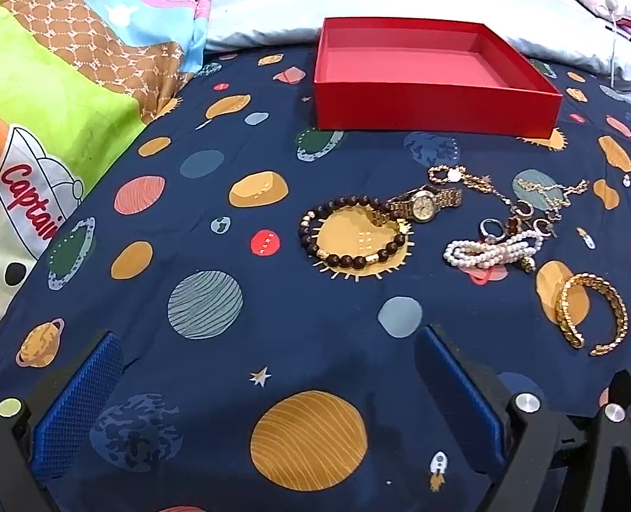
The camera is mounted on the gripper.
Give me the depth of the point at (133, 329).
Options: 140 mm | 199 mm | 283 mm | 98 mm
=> 199 mm
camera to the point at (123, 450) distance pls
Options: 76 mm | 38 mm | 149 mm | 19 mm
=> 149 mm
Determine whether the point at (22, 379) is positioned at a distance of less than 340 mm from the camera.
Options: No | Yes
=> Yes
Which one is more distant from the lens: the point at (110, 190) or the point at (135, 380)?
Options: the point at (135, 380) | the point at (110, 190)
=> the point at (110, 190)
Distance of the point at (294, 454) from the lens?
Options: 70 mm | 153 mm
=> 153 mm
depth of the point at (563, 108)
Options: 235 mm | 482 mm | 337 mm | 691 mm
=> 337 mm
